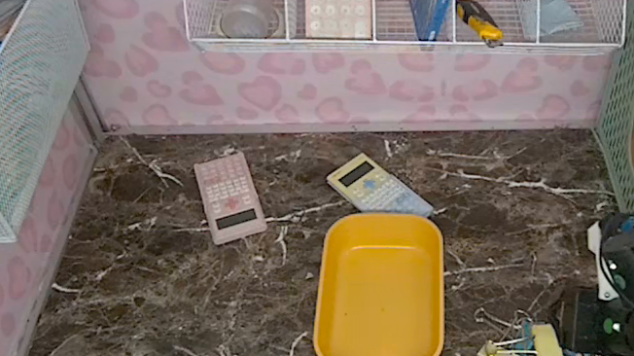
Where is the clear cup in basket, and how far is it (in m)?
(239, 22), 0.980 m
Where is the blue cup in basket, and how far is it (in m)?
(547, 15), 1.034 m
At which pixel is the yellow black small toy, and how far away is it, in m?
(470, 11), 0.980 m
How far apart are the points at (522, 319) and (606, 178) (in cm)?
30.5
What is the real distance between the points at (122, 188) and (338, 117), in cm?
37.3
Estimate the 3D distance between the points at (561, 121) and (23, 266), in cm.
88.7
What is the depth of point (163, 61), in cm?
117.3
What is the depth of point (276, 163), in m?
1.188
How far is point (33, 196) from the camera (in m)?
0.855
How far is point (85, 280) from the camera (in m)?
1.049
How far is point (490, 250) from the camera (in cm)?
107.4
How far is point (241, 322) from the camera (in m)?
1.006
